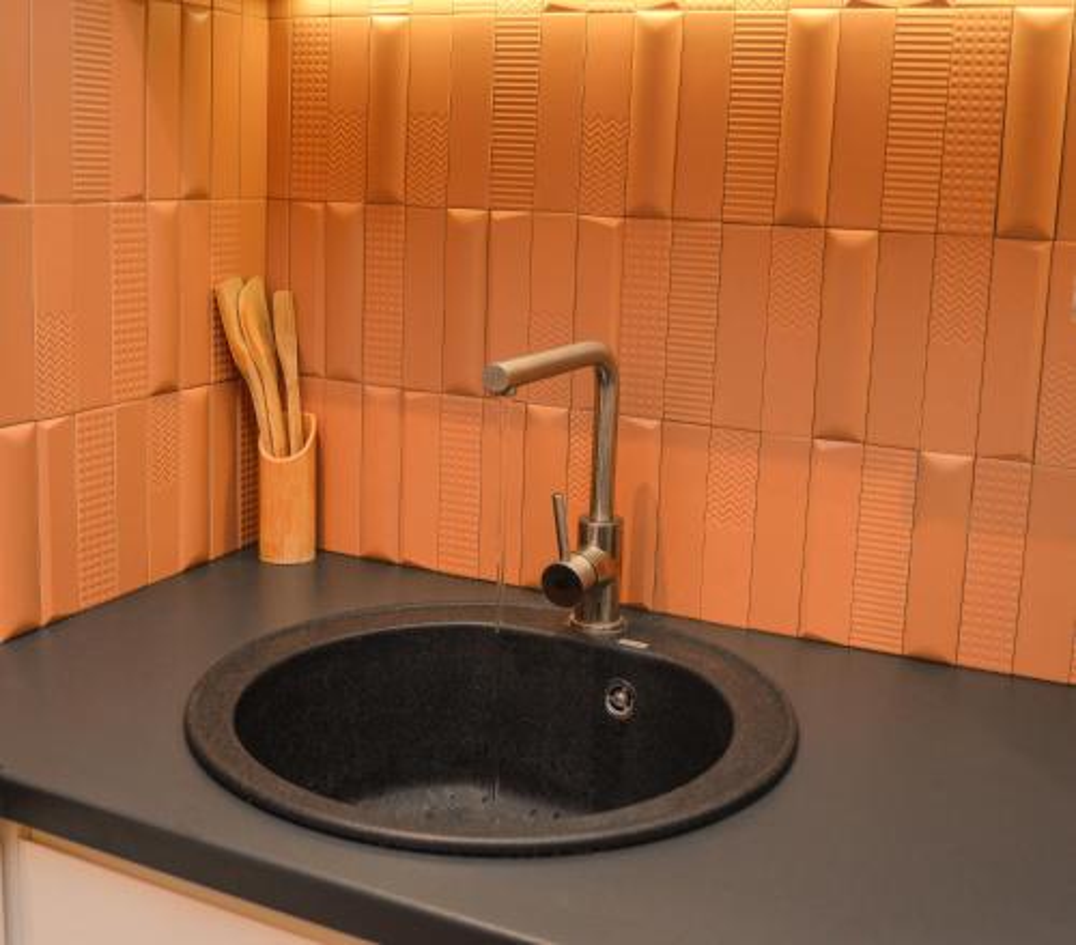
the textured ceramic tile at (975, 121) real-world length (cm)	19
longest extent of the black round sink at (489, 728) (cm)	54
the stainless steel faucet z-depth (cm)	197
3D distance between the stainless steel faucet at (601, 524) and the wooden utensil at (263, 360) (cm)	39
